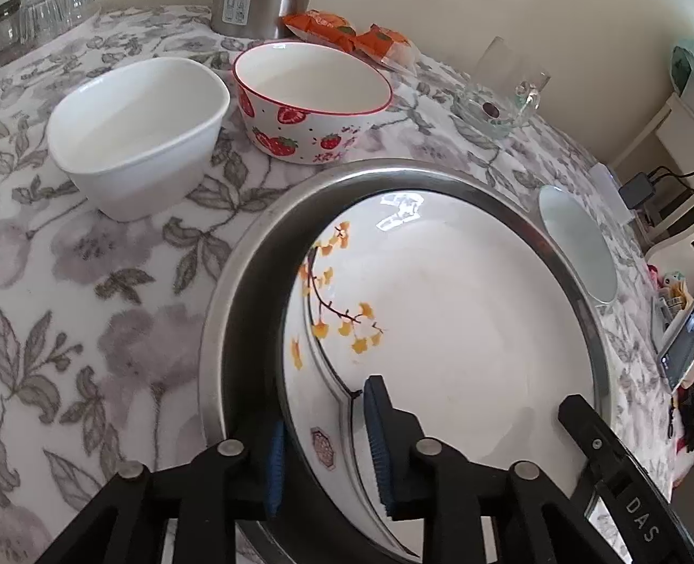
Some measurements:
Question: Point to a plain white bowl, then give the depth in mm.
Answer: (139, 131), 195 mm

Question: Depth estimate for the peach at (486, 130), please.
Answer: This image doesn't seem to have a peach in it.

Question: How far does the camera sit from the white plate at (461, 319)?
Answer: 169 mm.

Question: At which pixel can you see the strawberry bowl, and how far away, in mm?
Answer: (311, 99), 259 mm

